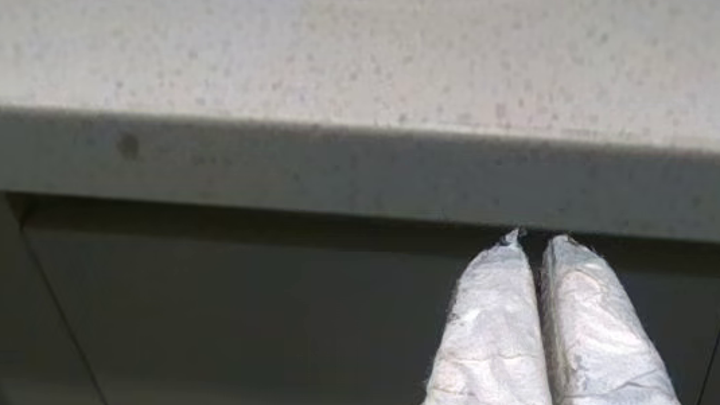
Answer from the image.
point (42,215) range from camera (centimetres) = 38
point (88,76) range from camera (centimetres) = 34
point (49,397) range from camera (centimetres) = 49
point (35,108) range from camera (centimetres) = 33
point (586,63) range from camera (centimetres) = 31
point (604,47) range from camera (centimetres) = 32
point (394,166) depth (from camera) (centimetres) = 30
